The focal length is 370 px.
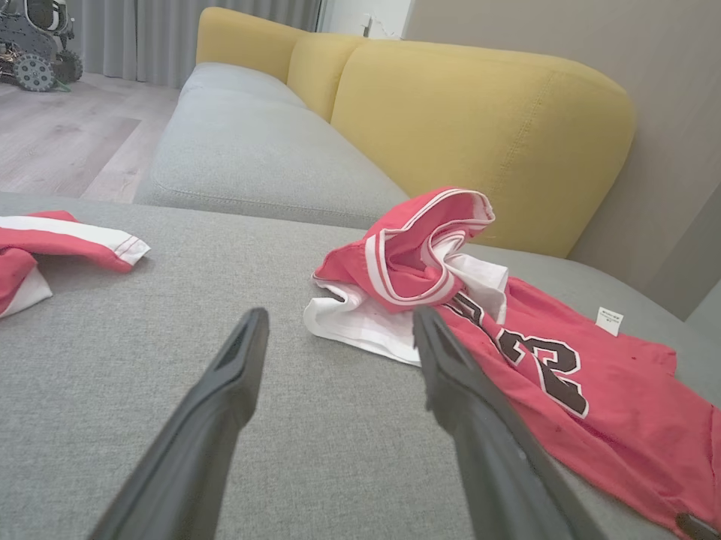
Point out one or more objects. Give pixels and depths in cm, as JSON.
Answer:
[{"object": "red jersey", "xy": [609, 406], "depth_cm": 28.1}, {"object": "sofa seat", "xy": [277, 151], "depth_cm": 78.3}, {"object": "mustard-yellow padded backrest", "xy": [480, 127], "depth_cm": 73.8}]

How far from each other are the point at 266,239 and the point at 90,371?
23.2cm

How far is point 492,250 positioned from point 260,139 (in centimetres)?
56.5

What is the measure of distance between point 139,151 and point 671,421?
1903 mm

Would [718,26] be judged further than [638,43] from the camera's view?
No

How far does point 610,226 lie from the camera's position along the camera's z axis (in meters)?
0.807

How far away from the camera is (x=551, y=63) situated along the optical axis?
68.1 centimetres

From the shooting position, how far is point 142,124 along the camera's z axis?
6.474ft

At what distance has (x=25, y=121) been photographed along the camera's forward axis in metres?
1.553

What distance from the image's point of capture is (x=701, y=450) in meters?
0.267

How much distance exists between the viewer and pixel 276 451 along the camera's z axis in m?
0.202

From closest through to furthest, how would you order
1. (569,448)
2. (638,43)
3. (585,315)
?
(569,448), (585,315), (638,43)

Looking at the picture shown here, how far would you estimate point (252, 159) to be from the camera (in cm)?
70.7

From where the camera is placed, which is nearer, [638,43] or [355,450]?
[355,450]

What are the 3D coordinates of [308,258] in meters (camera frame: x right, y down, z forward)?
(-0.056, -0.012, 0.390)

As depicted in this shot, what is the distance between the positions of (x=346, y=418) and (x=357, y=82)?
1.364 metres

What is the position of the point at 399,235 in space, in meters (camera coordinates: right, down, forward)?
(0.034, -0.030, 0.331)

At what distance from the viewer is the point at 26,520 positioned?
5.53 inches
